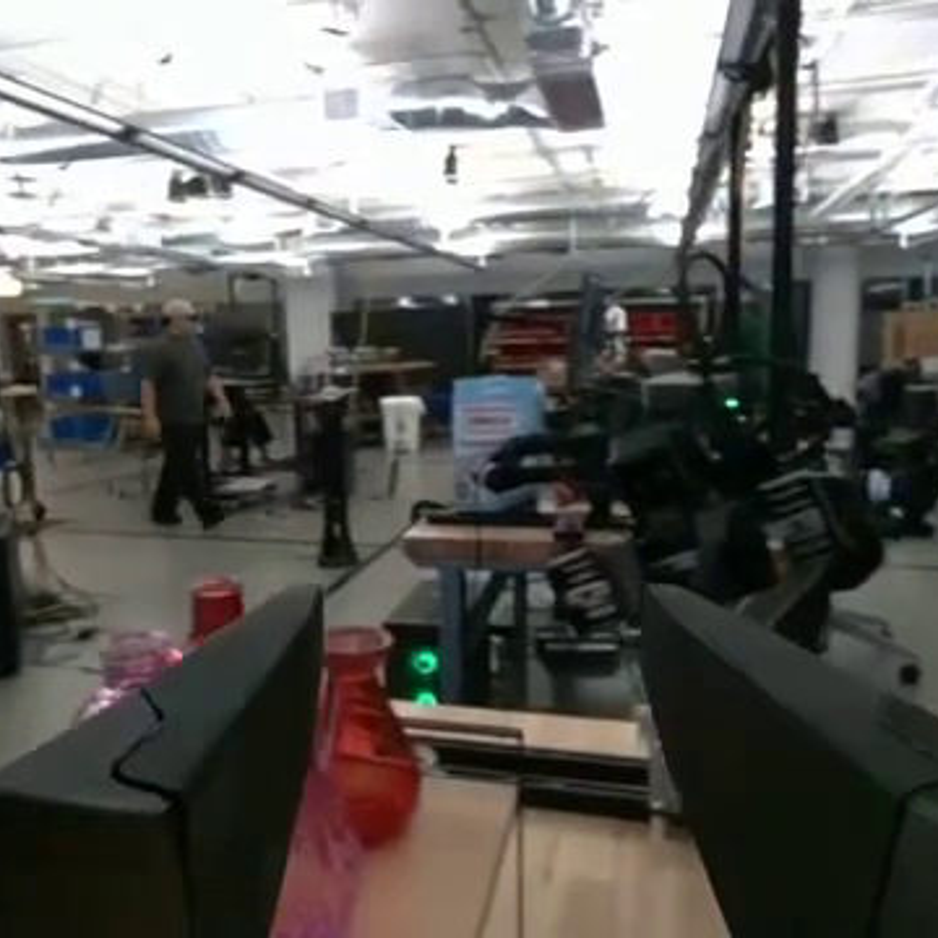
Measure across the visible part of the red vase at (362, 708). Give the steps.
Actual size ≈ 10.7 cm
Edge pixels: (344, 629), (393, 837)
Size in pixels = √((393 − 344)² + (837 − 629)²) = 214 px
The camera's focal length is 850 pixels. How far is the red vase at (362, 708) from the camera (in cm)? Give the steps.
Distance from the camera = focal length × actual size ÷ size in pixels = 850 × 10.7 ÷ 214 = 42.5 cm
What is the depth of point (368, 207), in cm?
571.0
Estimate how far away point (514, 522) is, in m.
1.82
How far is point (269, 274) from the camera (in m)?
5.92
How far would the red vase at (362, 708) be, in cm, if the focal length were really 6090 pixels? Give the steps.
Distance from the camera = focal length × actual size ÷ size in pixels = 6090 × 10.7 ÷ 214 = 304.5 cm
